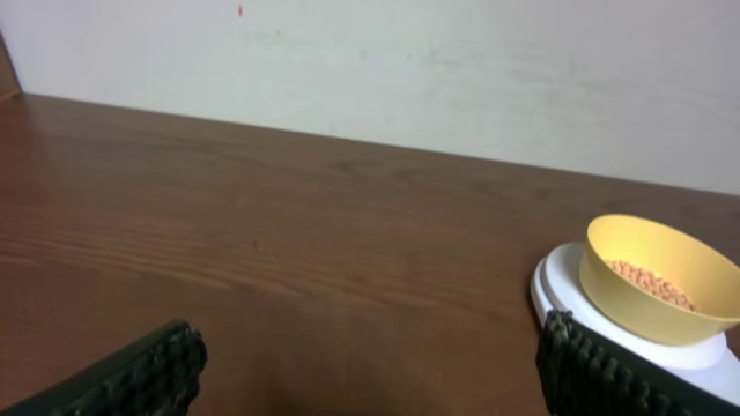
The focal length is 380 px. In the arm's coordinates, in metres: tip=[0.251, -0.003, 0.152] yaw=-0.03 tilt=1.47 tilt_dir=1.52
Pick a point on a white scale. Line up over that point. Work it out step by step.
White scale: at (702, 363)
Where the gripper would land: below the picture
Offset right in the picture ≈ 0.270 m
Offset up in the picture ≈ 0.112 m
Picture right, in the arm's axes = (cos(yaw), sin(yaw)) = (cos(-0.03), sin(-0.03)) = (1.000, -0.030)
Picture up, in the arm's axes = (-sin(yaw), cos(yaw)) = (0.030, 1.000)
Move = offset right · picture right + offset up · picture up = 0.270 · (1.000, -0.030) + 0.112 · (0.030, 1.000) = (0.273, 0.104) m
Target = tip + move = (0.251, -0.003) + (0.273, 0.104) = (0.524, 0.101) m
Length of the move = √(0.273² + 0.104²) = 0.292 m
Lined up already (within 0.02 m)? 0.292 ≥ 0.02, so no
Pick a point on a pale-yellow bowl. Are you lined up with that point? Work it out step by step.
Pale-yellow bowl: at (628, 238)
Where the gripper would land: below the picture
Offset right in the picture ≈ 0.252 m
Offset up in the picture ≈ 0.213 m
Picture right, in the arm's axes = (cos(yaw), sin(yaw)) = (cos(-0.03), sin(-0.03)) = (1.000, -0.030)
Picture up, in the arm's axes = (-sin(yaw), cos(yaw)) = (0.030, 1.000)
Move = offset right · picture right + offset up · picture up = 0.252 · (1.000, -0.030) + 0.213 · (0.030, 1.000) = (0.258, 0.205) m
Target = tip + move = (0.251, -0.003) + (0.258, 0.205) = (0.509, 0.202) m
Length of the move = √(0.258² + 0.205²) = 0.330 m
Lined up (within 0.02 m)? 0.330 ≥ 0.02, so no
